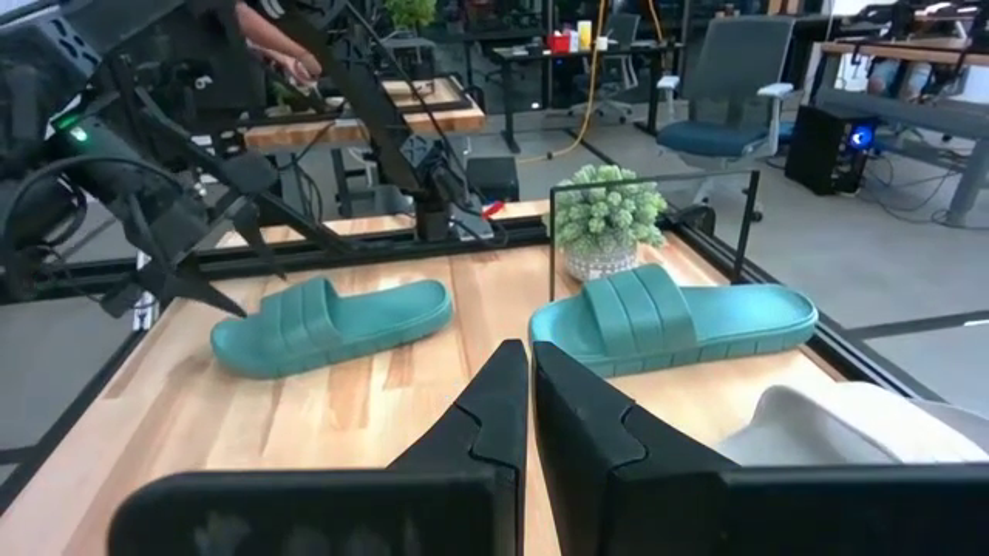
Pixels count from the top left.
Q1. Guess how far the wide ribbed strap @ (x=637, y=300) is from the lens.
A1. Approximately 43.6 cm

Q2. Would the wide ribbed strap @ (x=637, y=300) go between two walls 20 cm apart? (yes/no)
A2. Yes

